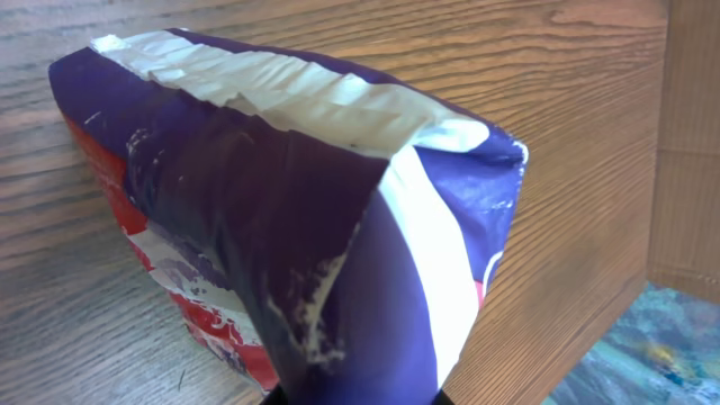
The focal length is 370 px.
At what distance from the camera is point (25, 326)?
0.150 metres

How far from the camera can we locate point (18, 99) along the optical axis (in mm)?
138

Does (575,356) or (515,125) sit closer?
(515,125)

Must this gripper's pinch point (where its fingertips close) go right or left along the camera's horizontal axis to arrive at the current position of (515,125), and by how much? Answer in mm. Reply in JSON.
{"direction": "right", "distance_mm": 140}

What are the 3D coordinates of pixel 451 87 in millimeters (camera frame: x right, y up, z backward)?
(70, 84, -268)

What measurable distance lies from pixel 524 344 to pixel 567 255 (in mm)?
113

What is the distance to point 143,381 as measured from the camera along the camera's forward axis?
180mm

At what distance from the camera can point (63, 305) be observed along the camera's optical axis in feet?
0.514

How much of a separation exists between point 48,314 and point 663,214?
0.722 metres

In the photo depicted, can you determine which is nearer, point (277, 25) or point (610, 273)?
point (277, 25)

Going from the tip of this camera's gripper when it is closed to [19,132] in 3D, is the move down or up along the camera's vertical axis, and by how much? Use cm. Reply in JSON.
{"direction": "up", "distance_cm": 6.1}

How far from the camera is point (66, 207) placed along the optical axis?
0.498 feet

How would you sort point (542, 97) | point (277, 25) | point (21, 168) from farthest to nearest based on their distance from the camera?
point (542, 97) > point (277, 25) > point (21, 168)

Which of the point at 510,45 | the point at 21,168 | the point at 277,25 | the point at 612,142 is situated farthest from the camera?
the point at 612,142

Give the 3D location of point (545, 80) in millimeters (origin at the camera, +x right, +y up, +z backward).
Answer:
(175, 112, -336)

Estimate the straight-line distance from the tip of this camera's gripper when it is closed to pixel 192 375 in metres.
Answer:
0.145

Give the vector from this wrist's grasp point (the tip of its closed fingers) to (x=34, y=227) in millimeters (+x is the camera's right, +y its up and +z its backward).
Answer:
(-131, 24, -52)

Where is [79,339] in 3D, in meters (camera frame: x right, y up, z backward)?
(-0.124, -0.062, -0.162)

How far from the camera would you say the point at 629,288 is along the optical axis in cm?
55.2

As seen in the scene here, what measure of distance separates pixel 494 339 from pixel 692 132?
429mm

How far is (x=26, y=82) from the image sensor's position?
0.454 ft

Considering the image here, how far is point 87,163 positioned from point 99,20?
0.193 feet

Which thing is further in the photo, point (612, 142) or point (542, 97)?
point (612, 142)

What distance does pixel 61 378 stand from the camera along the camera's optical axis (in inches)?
6.32

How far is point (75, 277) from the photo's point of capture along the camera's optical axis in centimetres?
15.7

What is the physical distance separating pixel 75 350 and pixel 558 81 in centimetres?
41.3

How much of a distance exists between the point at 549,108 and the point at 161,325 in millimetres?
361
